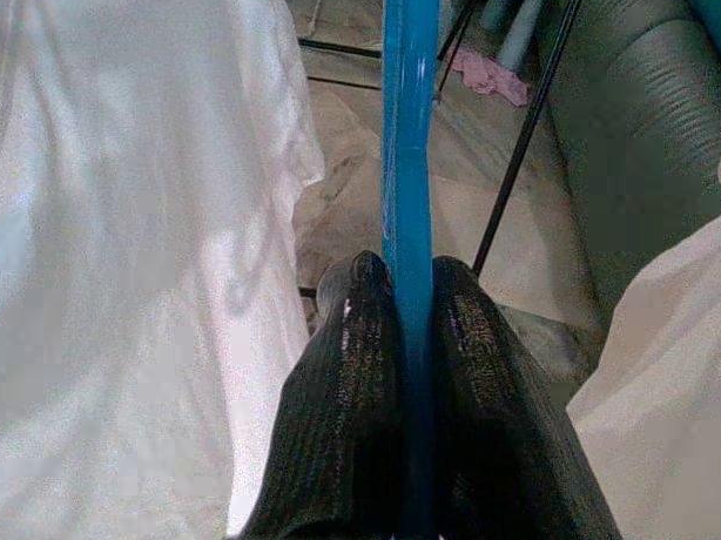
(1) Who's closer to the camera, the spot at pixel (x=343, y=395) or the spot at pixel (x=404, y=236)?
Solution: The spot at pixel (x=343, y=395)
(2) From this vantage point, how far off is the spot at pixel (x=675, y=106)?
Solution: 76.3 cm
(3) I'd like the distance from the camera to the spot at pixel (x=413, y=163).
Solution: 8.6 cm
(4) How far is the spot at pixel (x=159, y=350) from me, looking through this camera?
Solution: 28.7 cm
